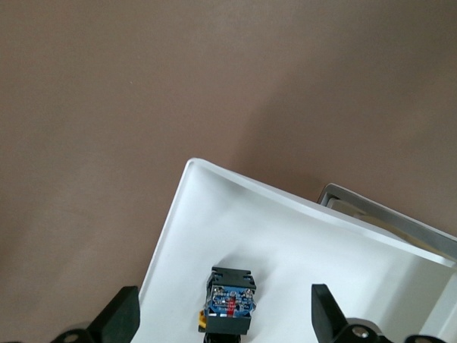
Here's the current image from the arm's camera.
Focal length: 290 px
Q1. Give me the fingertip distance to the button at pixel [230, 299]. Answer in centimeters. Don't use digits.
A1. six centimetres

